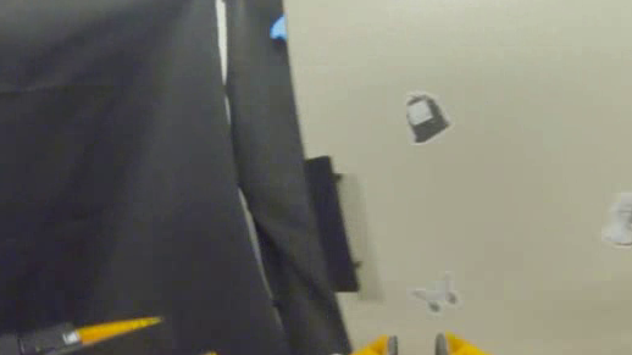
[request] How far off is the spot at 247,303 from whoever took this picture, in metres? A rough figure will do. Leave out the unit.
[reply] 1.03
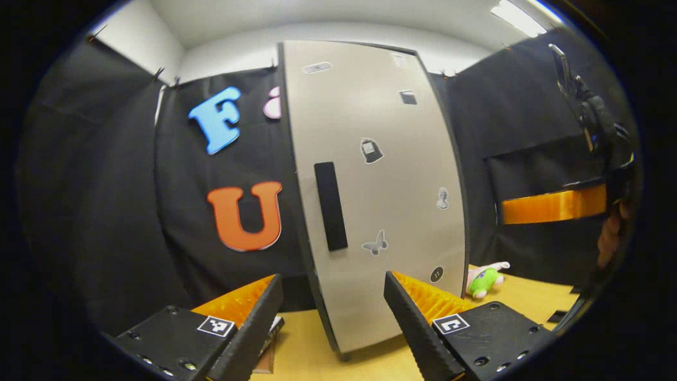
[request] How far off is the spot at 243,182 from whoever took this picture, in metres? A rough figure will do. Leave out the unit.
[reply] 0.74
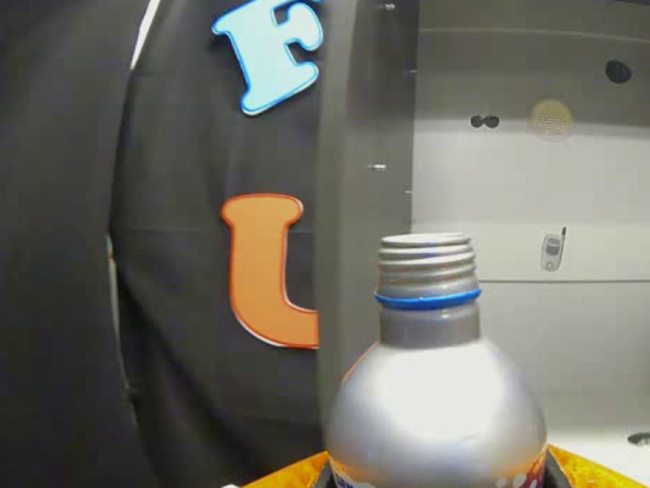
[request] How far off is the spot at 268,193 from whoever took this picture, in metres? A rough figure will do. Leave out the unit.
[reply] 0.77
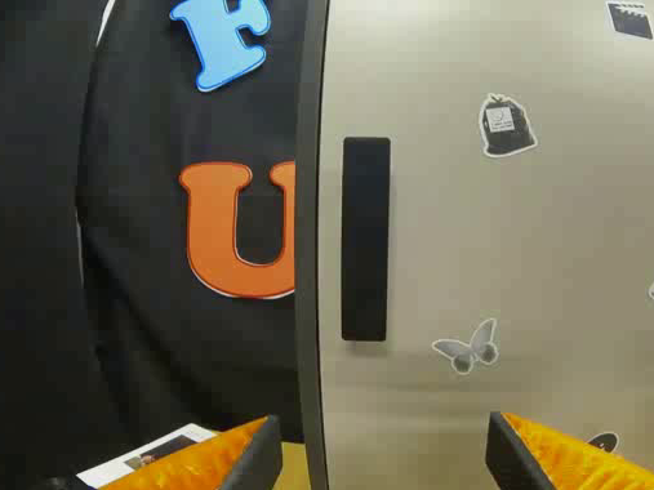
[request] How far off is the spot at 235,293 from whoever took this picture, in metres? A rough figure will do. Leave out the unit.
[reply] 0.76
